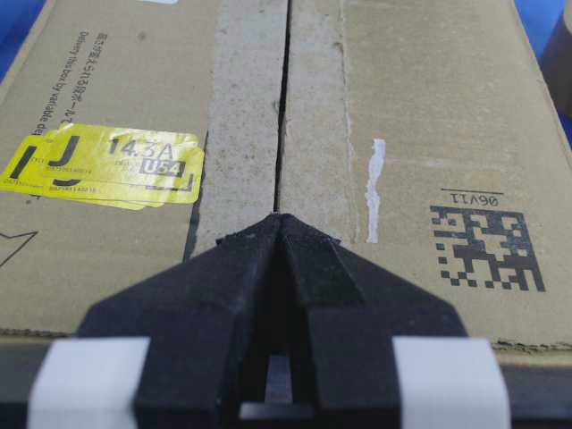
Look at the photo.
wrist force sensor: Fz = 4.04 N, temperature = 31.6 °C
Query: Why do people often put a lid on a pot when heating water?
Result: A lid keeps heat in, so the water boils sooner.
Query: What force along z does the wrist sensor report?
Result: The wrist sensor reports a z force of 4.04 N.
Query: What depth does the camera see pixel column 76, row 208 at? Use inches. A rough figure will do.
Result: Roughly 6 in.
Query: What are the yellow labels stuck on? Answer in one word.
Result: Box
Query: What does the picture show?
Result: A black gripper with white pads is in front of a brown cardboard box that has yellow labels, a strip of tape and a printed square code on it.
